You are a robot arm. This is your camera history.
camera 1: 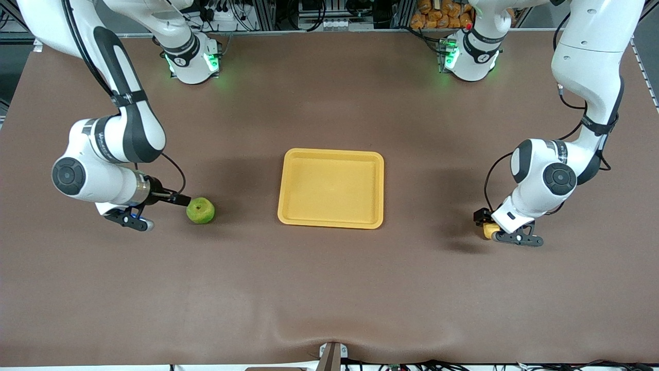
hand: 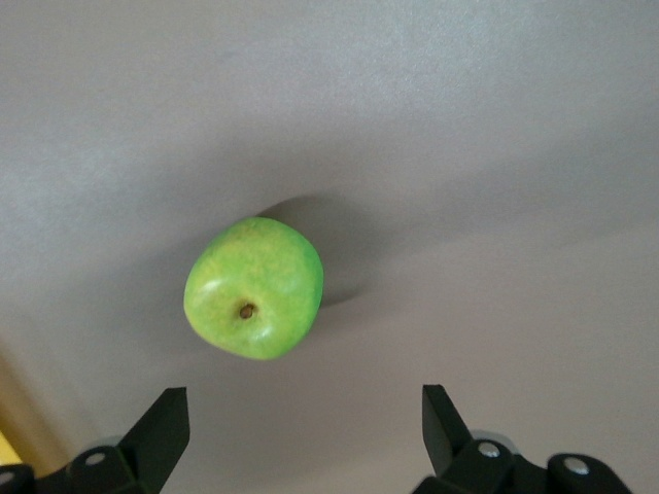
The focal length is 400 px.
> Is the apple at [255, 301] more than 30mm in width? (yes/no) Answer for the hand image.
Yes
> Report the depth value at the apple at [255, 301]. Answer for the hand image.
Approximately 213mm
